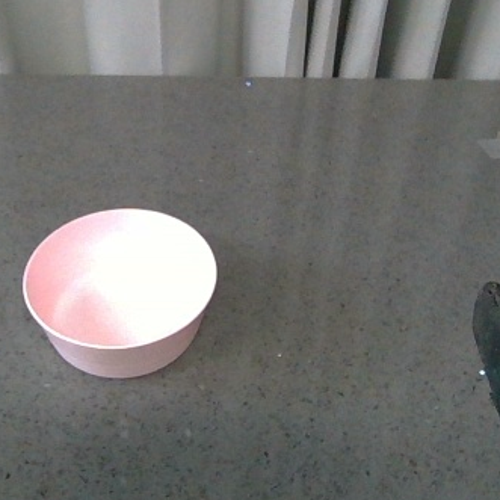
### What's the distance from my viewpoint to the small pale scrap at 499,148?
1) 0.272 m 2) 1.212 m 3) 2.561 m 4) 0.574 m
4

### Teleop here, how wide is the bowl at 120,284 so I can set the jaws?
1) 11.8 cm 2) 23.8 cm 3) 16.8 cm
1

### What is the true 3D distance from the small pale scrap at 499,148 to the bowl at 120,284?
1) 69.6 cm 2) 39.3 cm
2

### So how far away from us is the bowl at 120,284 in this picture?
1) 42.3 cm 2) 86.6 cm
1

